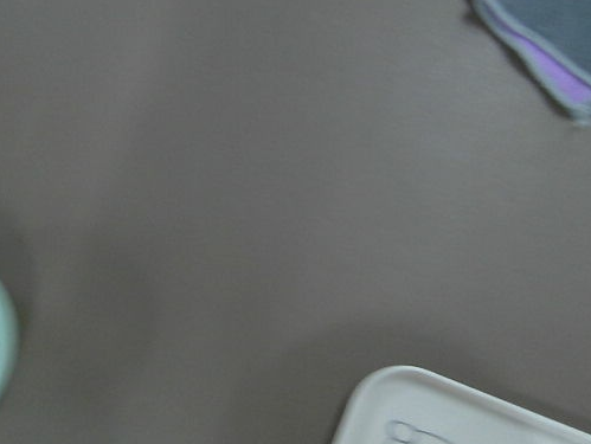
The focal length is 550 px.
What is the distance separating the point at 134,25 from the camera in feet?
1.24

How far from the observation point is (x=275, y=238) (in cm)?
35.9

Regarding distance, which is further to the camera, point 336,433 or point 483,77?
point 483,77

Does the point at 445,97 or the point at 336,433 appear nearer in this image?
the point at 336,433

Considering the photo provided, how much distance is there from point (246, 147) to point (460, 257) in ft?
0.52

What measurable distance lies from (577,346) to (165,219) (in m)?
0.28

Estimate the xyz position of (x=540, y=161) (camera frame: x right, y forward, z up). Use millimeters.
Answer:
(160, 363, 40)

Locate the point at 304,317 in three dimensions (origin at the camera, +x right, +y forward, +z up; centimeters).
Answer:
(0.6, 35.3, -6.2)

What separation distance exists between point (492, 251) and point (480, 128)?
0.08 meters

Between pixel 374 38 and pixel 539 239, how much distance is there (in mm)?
172

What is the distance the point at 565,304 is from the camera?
352 millimetres

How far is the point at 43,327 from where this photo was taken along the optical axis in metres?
0.35

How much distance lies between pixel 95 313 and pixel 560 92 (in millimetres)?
335

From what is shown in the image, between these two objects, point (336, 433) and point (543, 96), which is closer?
point (336, 433)

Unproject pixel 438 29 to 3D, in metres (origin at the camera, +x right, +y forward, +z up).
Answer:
(0.097, 0.374, 0.131)

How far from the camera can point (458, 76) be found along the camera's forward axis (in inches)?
14.57

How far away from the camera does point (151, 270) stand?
357 mm

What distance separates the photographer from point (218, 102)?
370mm

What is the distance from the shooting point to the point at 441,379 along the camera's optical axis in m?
0.34

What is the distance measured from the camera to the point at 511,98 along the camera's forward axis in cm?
36.8

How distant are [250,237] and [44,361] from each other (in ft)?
0.51
